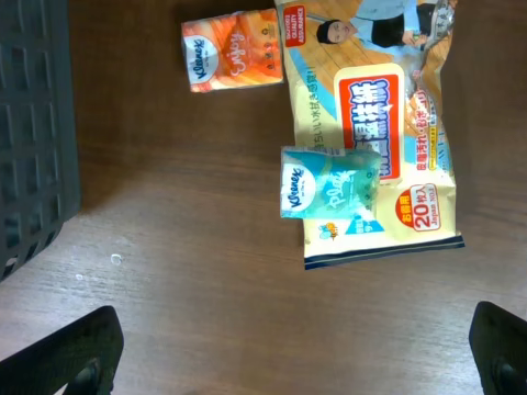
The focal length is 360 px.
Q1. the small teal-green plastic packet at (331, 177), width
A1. 7.2 centimetres

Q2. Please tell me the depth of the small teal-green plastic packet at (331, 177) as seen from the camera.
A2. 26.0 centimetres

